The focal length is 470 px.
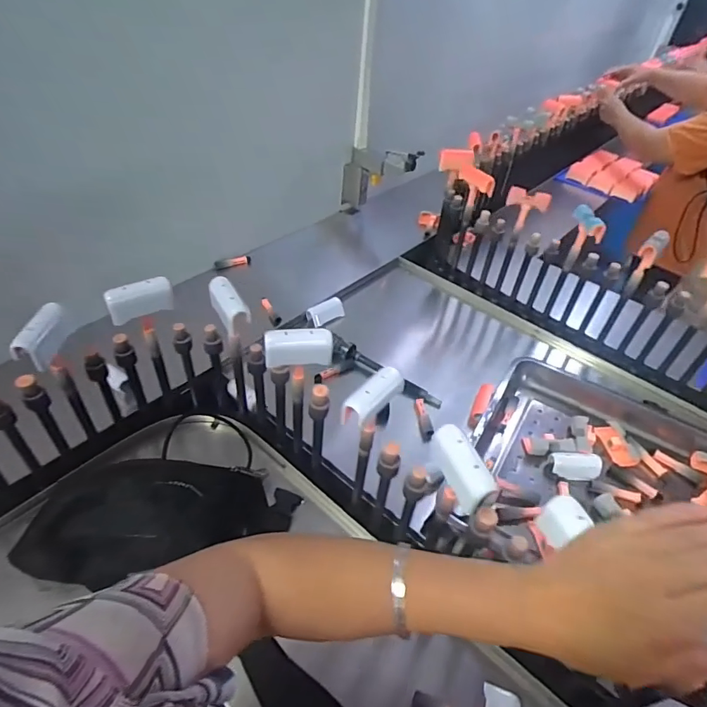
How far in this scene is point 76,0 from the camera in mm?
840

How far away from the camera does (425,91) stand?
54.13 inches

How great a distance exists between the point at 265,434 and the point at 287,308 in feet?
2.21

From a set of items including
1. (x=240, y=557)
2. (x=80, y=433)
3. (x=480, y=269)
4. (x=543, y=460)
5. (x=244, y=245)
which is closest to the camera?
(x=240, y=557)

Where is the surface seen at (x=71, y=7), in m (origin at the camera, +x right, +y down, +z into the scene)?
(-0.498, -0.612, 0.831)

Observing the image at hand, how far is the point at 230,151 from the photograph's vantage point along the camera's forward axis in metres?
1.16

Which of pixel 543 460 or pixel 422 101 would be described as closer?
pixel 543 460

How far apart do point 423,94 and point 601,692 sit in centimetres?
141.9

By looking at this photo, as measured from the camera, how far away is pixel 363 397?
0.47 metres

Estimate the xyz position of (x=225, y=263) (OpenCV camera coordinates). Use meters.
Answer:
(-0.310, -0.218, 1.142)

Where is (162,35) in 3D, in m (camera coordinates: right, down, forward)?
(-0.417, -0.693, 1.025)

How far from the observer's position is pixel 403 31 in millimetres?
1237

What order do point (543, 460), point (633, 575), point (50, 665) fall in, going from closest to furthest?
point (50, 665), point (633, 575), point (543, 460)

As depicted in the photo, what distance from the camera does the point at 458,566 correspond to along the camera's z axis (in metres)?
0.33

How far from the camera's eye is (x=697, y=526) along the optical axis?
0.971 ft

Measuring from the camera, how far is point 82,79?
80.7 centimetres

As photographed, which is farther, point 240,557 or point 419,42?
point 419,42

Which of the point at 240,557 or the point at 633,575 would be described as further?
the point at 240,557

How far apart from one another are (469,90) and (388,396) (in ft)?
4.81

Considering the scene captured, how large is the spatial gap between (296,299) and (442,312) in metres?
0.45

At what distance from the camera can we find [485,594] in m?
0.33

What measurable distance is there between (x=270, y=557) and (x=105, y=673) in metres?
0.15

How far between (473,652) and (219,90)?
4.116ft
